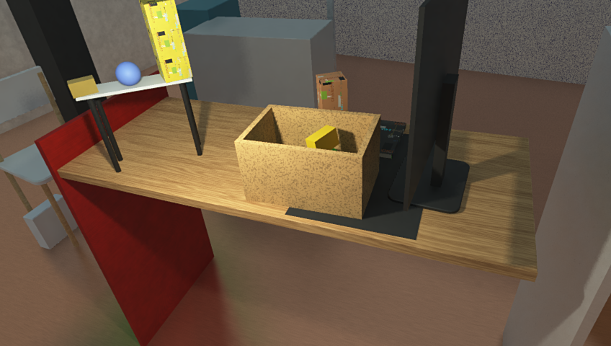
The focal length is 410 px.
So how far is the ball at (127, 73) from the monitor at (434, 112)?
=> 0.76 m
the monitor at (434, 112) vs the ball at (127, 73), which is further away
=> The ball
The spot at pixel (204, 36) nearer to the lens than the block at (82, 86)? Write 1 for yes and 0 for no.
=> 0
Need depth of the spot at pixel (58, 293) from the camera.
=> 2.03 m
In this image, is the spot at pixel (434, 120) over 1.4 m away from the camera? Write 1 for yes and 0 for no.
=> 0
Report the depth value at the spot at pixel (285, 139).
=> 1.13 m
